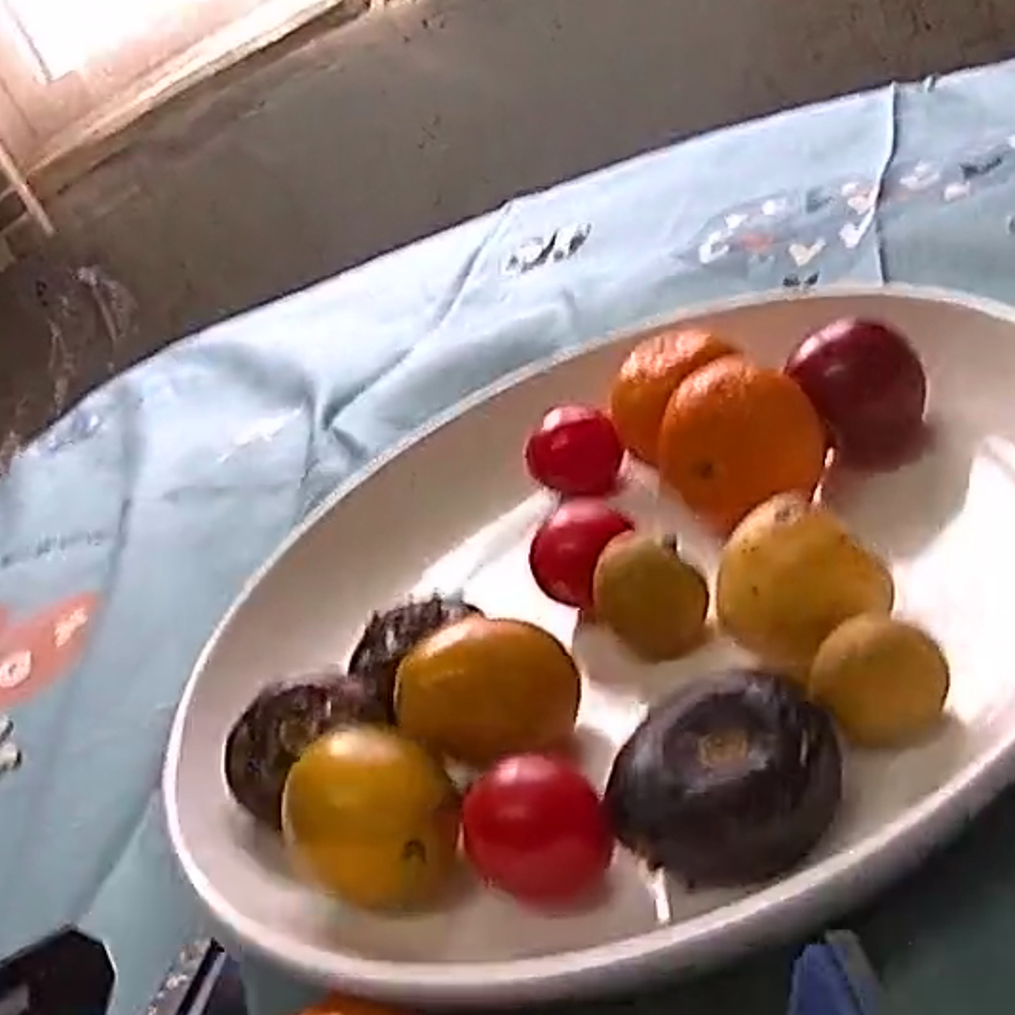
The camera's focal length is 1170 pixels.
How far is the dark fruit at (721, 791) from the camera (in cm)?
22.5
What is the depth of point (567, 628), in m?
0.315
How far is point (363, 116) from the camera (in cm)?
108.5
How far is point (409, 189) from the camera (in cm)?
113.1
